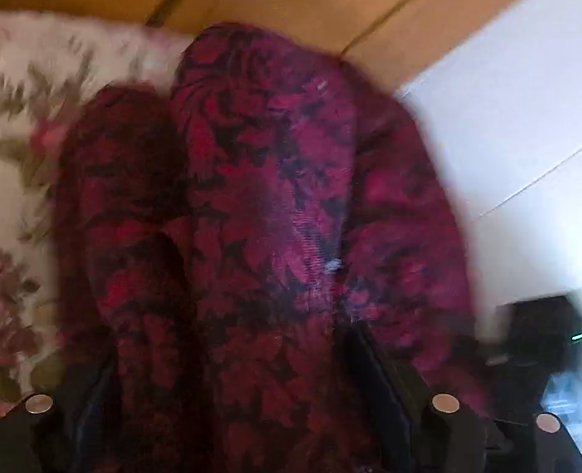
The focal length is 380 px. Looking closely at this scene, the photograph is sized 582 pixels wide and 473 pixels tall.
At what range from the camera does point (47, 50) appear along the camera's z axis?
21.1 centimetres

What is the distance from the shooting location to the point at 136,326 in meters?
0.110

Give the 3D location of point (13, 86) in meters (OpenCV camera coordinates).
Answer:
(-0.171, -0.096, 0.176)

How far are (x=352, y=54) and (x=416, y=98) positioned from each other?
15.61 inches

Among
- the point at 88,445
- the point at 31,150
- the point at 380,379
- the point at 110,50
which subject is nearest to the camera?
the point at 88,445

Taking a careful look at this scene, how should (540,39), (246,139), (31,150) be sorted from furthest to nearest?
(540,39) → (31,150) → (246,139)

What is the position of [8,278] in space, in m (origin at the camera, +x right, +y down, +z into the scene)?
(-0.130, 0.020, 0.139)

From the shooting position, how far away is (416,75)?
913 millimetres

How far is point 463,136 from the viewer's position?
92.5cm

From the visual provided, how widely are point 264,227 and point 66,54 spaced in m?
0.236

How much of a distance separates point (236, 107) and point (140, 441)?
0.368 ft

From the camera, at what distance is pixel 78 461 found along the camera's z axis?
0.062 meters

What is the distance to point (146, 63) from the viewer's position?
295 millimetres

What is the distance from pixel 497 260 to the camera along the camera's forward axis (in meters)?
0.932

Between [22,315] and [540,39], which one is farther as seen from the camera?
[540,39]

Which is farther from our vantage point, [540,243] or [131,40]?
[540,243]

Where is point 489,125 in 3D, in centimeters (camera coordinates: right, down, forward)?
(53.7, -28.8, 88.0)

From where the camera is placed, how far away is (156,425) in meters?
0.098

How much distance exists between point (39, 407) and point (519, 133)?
1.064 metres

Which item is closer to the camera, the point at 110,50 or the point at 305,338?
the point at 305,338

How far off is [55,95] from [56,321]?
0.494 feet

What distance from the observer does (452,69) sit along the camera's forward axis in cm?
89.8

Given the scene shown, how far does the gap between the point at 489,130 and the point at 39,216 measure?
101.5 centimetres
